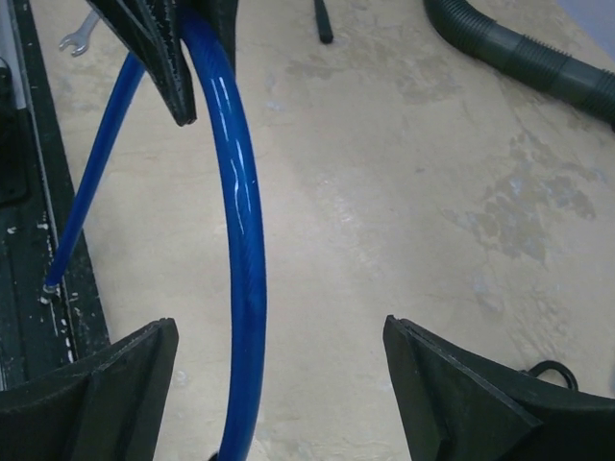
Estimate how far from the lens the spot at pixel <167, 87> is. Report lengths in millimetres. approx. 177 millimetres
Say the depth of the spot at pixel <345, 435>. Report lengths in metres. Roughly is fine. approx. 0.36 metres
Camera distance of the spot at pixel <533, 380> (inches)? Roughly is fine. approx. 4 inches
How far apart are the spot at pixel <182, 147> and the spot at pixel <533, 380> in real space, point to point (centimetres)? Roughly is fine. approx. 45 centimetres
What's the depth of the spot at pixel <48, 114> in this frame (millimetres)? approx. 491 millimetres
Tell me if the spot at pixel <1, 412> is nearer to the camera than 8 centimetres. yes
